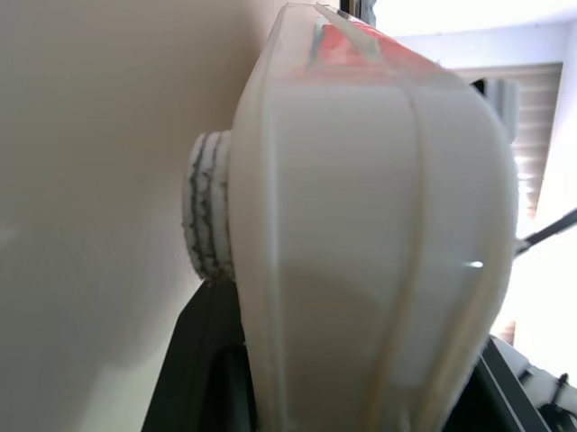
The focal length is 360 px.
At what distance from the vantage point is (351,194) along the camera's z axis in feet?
0.169

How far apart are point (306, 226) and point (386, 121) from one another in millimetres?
20

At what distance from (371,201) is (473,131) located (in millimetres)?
20

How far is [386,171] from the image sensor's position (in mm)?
51

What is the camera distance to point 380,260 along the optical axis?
53 millimetres

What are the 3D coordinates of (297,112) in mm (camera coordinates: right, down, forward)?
(1, -16, 55)

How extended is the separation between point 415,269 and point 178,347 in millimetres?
43

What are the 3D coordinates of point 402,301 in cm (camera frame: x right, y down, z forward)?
(1.7, 1.3, 5.5)

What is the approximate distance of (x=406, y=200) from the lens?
0.051 metres

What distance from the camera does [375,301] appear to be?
5.5 centimetres

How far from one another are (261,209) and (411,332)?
3.1 cm

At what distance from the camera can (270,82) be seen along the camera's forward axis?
6.1 centimetres

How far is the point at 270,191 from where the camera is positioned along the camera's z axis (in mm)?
52

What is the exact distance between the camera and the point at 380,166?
5.1 cm

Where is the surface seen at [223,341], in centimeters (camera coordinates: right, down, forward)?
(-1.1, 2.2, 6.2)

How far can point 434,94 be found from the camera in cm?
5.6

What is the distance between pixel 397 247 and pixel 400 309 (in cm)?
1.0
